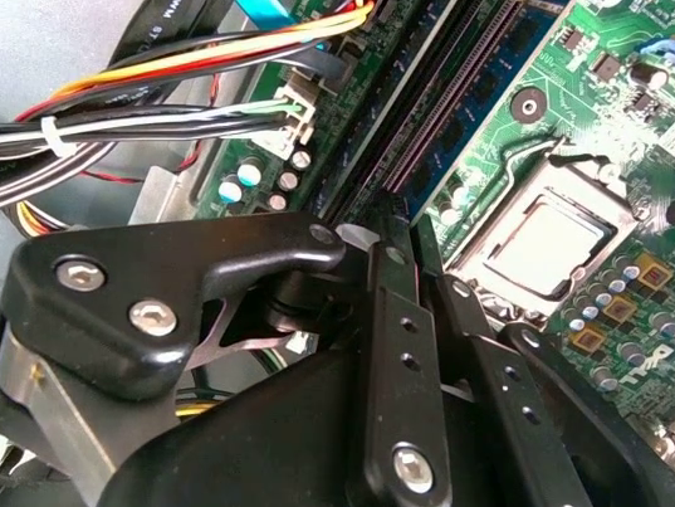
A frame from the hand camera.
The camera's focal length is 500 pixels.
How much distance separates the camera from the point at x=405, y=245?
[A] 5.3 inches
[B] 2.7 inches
A
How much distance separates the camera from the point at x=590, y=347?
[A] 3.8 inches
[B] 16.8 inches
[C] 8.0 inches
C
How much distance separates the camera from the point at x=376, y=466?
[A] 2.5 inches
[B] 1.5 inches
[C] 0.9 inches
A
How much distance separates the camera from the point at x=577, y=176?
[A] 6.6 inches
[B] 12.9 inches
A
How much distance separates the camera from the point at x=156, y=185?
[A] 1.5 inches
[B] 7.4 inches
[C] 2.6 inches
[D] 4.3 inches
B
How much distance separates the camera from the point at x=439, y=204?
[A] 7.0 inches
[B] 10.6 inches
A
